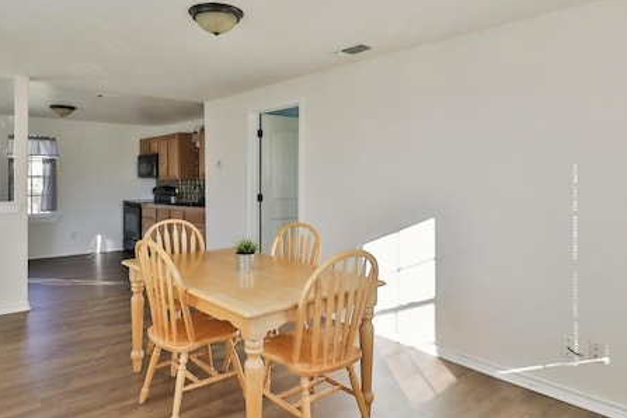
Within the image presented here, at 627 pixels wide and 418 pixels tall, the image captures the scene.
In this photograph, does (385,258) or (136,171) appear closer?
(385,258)

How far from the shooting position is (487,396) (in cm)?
276

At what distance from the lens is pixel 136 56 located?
344 centimetres

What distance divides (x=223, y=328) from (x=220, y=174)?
3.06 m

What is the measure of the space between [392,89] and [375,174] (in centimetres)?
69

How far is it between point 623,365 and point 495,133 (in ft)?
4.77

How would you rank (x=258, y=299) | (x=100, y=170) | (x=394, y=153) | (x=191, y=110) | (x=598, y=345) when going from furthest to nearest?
(x=100, y=170) → (x=191, y=110) → (x=394, y=153) → (x=598, y=345) → (x=258, y=299)

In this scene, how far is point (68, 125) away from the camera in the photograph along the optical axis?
7.09 metres

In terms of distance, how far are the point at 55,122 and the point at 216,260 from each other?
5546 millimetres

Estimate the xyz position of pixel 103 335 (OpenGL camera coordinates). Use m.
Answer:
(-1.69, -1.02, -3.56)

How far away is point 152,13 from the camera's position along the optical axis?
8.34ft

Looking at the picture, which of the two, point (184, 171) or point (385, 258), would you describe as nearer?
point (385, 258)

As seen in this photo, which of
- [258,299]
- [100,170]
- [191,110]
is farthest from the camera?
[100,170]

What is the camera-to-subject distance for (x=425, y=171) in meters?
3.32

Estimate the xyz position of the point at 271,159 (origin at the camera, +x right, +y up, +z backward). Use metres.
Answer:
(-0.48, 0.57, -5.01)

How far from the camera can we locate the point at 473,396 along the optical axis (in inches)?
108

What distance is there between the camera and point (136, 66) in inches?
147

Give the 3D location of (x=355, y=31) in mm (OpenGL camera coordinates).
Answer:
(279, 1190, -2949)

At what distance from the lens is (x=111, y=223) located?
7.72 meters

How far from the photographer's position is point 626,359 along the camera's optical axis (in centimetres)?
252

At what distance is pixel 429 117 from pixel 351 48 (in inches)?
30.8

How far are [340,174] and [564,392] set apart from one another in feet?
7.18
